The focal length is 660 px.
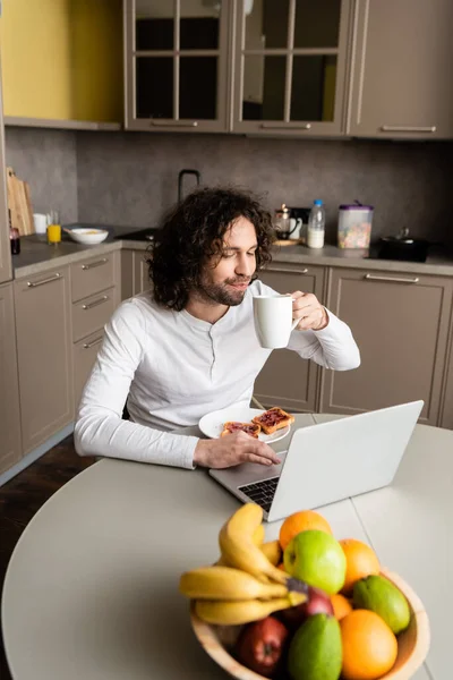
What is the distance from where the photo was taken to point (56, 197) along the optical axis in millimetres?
3881

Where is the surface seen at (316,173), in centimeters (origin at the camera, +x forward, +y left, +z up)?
(370, -51, 94)

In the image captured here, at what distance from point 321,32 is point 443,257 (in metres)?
1.24

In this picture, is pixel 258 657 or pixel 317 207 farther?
pixel 317 207

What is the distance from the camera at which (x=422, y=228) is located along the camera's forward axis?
11.9ft

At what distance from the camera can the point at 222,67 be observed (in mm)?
3332

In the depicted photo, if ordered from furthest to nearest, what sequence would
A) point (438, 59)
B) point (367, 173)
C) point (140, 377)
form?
point (367, 173), point (438, 59), point (140, 377)

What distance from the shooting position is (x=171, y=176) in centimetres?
394

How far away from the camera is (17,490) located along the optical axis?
270cm

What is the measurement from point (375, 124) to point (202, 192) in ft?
5.78

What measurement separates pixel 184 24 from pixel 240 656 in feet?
10.9

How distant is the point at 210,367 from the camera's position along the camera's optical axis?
1.65 metres

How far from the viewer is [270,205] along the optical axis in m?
3.83

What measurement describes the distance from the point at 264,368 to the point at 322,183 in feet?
3.67

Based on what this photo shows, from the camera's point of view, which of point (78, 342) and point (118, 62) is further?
point (118, 62)

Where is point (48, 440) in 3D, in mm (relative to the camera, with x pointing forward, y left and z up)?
(3035, 825, -464)

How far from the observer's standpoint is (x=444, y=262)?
10.2 ft

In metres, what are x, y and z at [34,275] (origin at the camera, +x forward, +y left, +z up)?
(2.77, 0.81, 0.27)

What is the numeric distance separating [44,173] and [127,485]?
2938 mm

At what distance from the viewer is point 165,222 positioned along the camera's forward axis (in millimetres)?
1813

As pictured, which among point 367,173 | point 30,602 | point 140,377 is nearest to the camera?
point 30,602

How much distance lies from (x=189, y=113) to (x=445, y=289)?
1610 millimetres

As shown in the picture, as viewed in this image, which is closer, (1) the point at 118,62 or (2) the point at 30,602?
(2) the point at 30,602
